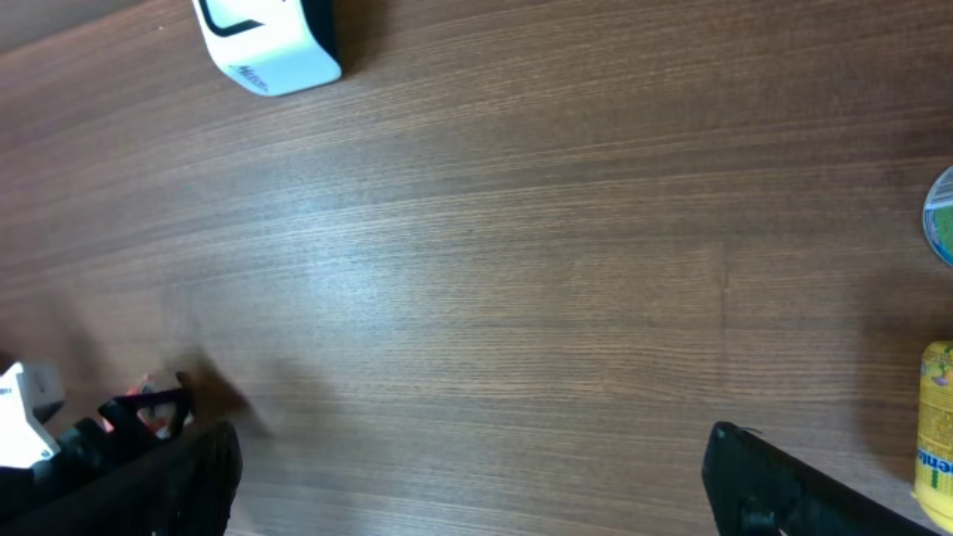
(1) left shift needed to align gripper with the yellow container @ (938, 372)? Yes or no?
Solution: No.
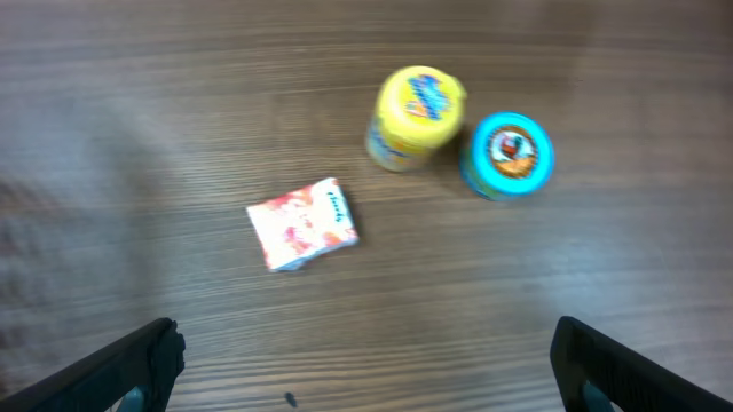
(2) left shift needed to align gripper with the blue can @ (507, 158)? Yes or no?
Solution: No.
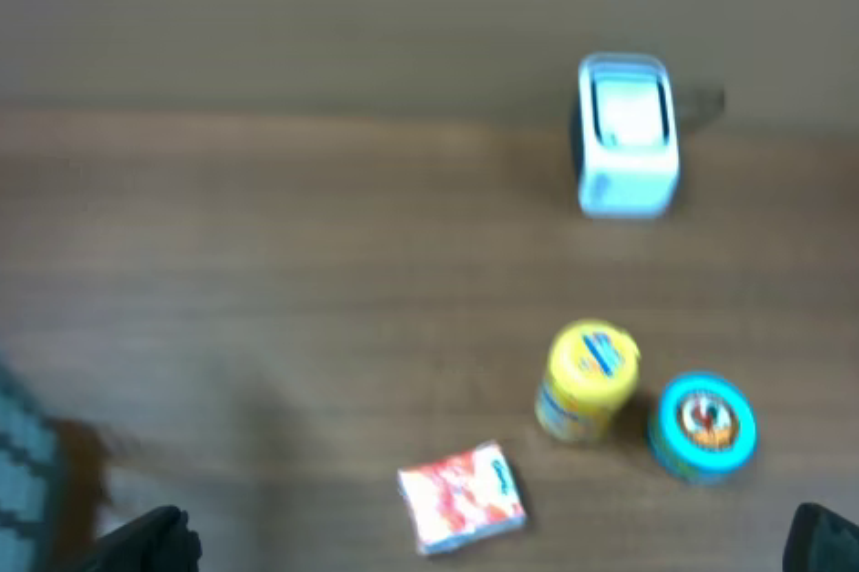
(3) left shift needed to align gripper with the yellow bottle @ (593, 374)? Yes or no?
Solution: No.
